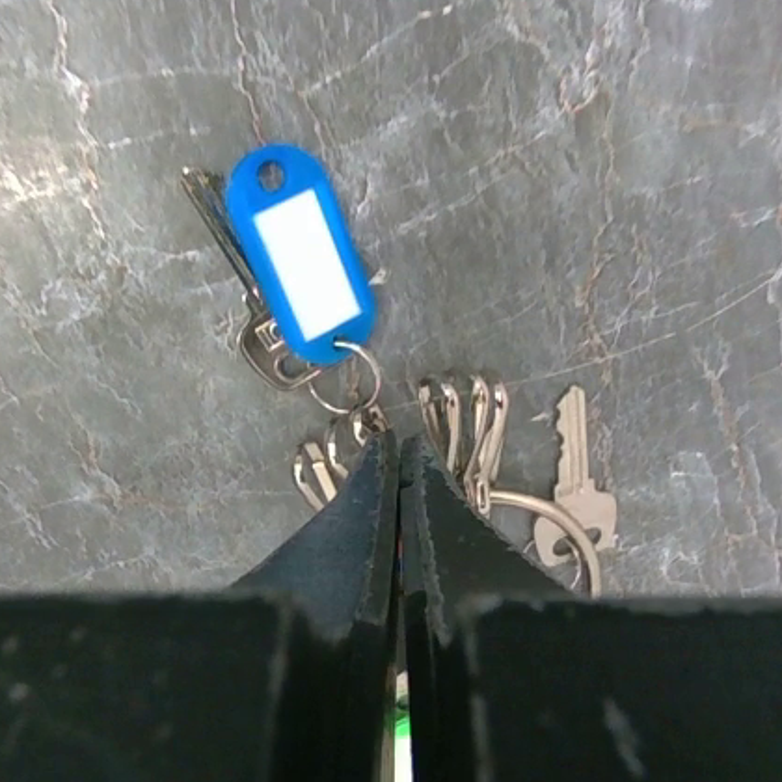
If the image is revealed gradually from the bottom up, which of the blue-tagged key located at (287,222) or the loose-looking silver key located at (282,369) appears first?
the loose-looking silver key
Which side of the photo, bottom or top, should a crop start from so that the loose-looking silver key located at (282,369) disappears before the blue-tagged key located at (287,222)?
bottom
